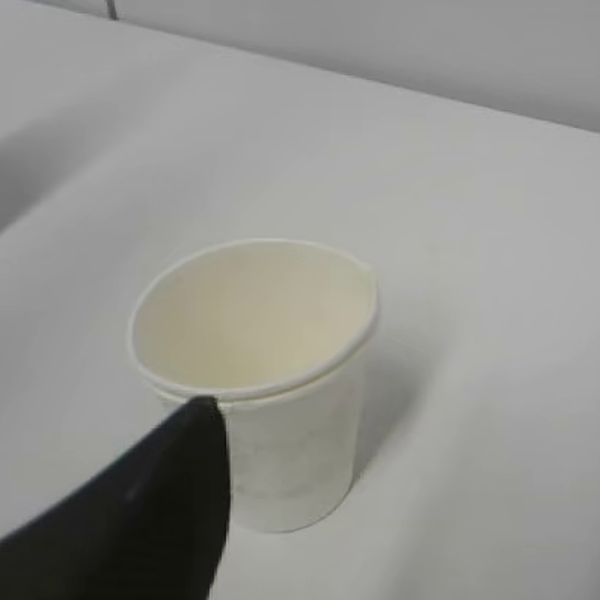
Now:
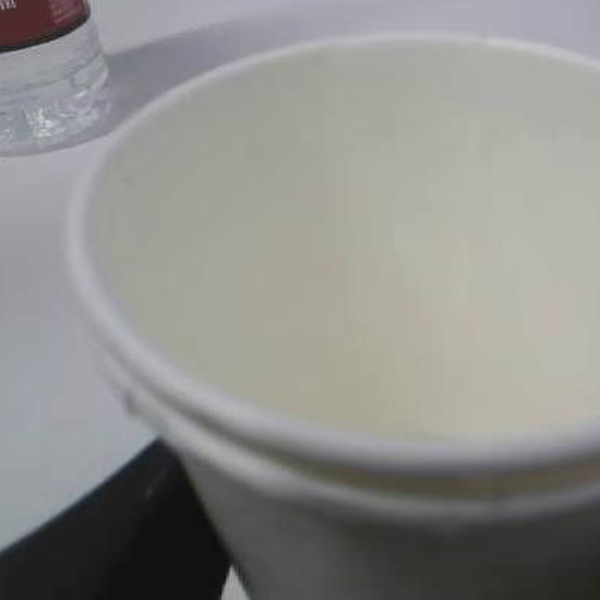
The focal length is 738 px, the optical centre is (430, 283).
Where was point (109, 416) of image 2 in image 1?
[107, 423]
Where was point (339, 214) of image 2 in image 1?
[235, 297]
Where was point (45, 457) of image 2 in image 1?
[84, 451]
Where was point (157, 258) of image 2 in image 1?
[187, 337]
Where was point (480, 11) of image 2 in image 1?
[214, 91]
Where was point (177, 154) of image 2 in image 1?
[184, 297]
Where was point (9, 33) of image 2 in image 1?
out of view
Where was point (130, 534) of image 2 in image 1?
on the gripper
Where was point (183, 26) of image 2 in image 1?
out of view
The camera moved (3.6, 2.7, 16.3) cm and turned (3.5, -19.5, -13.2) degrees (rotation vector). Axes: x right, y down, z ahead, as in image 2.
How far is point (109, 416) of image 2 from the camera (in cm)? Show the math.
Match in image 1: (107, 423)
Lens distortion: small
Without the rotation = (107, 423) rotated by (-3.5, 19.5, 13.2) degrees = (347, 412)
Parallax in x = 347 - 109 = 238 px
Pixels from centre = 347 - 430 = -83 px
Depth = (focal length * move right - pixels from centre * move ahead) / parallax = (738 * 3.6 - (-83) * 16.3) / 238 = (2656.8 - (-1352.9)) / 238 = 4009.7 / 238 = 16.8 cm
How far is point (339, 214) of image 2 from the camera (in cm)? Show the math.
Match in image 1: (235, 297)
Lens distortion: small
Without the rotation = (235, 297) rotated by (-3.5, 19.5, 13.2) degrees = (485, 326)
Parallax in x = 485 - 339 = 146 px
Pixels from centre = 485 - 430 = 55 px
Depth = (focal length * move right - pixels from centre * move ahead) / parallax = (738 * 3.6 - 55 * 16.3) / 146 = (2656.8 - 896.5) / 146 = 1760.3 / 146 = 12.1 cm
